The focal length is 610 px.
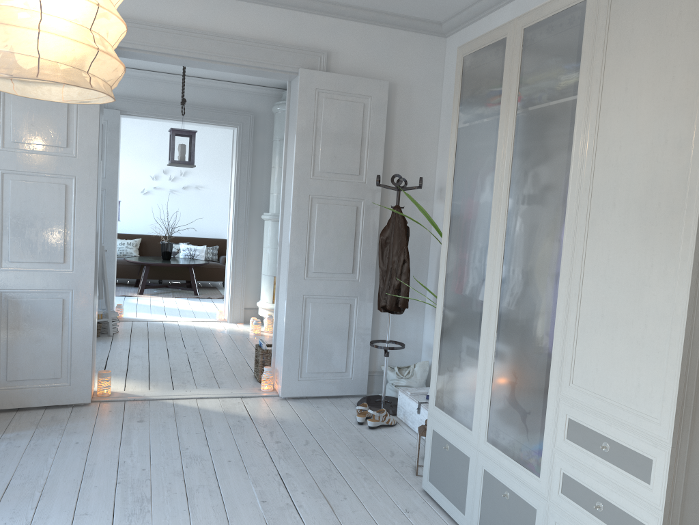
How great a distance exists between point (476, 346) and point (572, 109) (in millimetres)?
1988

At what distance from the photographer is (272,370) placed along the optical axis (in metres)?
4.71

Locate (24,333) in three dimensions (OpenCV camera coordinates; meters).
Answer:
(-2.02, 0.37, 3.75)

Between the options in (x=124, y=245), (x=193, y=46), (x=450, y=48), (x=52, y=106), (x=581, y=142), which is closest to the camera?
(x=581, y=142)

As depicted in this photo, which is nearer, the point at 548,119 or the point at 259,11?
the point at 259,11

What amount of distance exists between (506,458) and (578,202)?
3.40 feet

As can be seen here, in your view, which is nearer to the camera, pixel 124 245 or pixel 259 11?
pixel 259 11

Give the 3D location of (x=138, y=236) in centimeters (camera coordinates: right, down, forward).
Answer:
(-363, -63, 1044)

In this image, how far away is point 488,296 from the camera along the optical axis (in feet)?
8.32

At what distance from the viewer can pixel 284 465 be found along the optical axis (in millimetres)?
3248

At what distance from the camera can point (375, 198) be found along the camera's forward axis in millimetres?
4454

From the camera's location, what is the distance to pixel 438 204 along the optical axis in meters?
4.62

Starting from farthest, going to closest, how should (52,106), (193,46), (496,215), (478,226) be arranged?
1. (478,226)
2. (193,46)
3. (52,106)
4. (496,215)

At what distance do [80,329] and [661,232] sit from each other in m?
3.45

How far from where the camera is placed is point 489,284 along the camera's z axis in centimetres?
253

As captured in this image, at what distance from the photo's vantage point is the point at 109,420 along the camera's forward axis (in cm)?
375

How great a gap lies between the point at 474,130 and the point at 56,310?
12.3 feet

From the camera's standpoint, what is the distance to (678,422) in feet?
5.38

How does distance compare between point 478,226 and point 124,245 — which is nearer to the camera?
point 478,226

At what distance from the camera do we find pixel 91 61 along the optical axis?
4.63 feet

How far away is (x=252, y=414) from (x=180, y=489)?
1.15 m

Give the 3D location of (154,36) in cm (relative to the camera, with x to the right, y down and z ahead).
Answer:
(-126, -153, 391)

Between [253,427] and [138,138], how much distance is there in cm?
806
